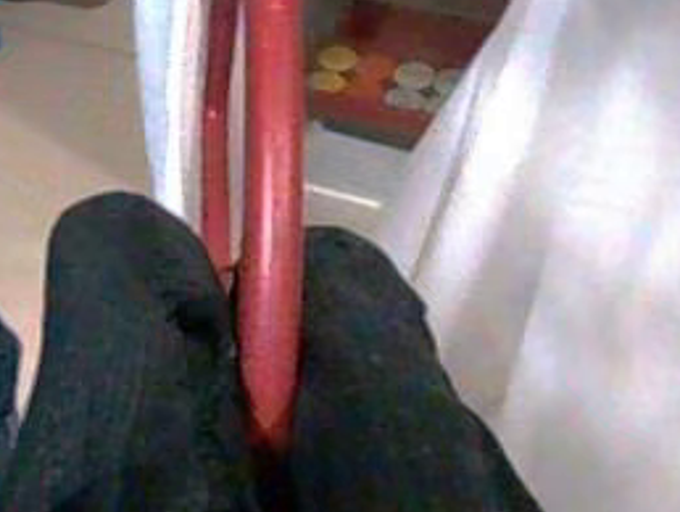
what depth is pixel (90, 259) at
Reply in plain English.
I'd estimate 3.1 in.
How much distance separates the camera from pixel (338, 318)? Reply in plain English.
Estimated at 3.1 in.
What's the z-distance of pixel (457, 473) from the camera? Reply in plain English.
That's 2.7 in.
